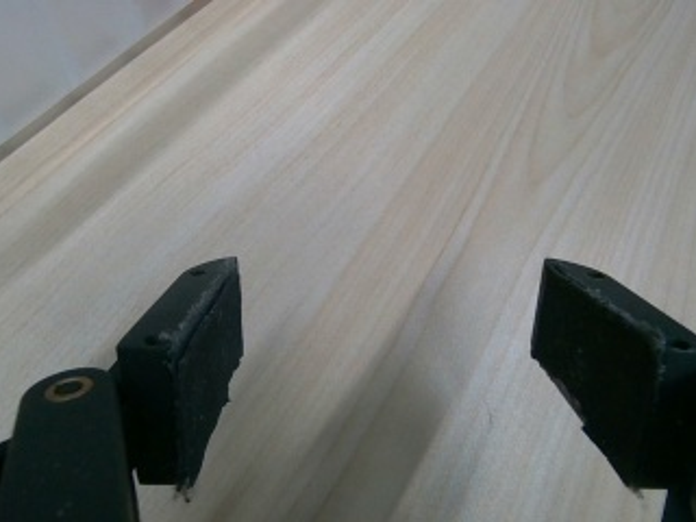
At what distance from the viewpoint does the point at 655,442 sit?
0.225 ft

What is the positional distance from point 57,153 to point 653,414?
15.4cm

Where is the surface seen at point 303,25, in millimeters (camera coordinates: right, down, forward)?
(-17, -88, 175)

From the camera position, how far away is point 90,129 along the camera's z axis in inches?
5.54

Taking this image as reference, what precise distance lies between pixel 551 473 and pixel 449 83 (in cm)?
13.5

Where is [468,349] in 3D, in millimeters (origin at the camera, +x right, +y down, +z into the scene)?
(35, 25, 136)

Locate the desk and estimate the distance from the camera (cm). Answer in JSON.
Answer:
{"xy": [409, 142], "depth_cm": 16.2}

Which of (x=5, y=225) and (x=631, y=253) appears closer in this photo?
(x=5, y=225)

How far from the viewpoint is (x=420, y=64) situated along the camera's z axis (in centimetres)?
17.8

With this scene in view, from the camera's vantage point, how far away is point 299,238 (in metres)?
0.140

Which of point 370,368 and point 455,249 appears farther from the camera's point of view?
point 455,249

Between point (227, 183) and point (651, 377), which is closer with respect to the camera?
point (651, 377)

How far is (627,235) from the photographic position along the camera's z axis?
6.45 inches

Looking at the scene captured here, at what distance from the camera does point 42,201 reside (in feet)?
0.423

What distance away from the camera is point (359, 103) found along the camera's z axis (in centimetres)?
16.5

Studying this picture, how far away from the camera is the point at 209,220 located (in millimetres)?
136

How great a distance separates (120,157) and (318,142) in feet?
0.197

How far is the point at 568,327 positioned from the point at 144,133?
5.04 inches
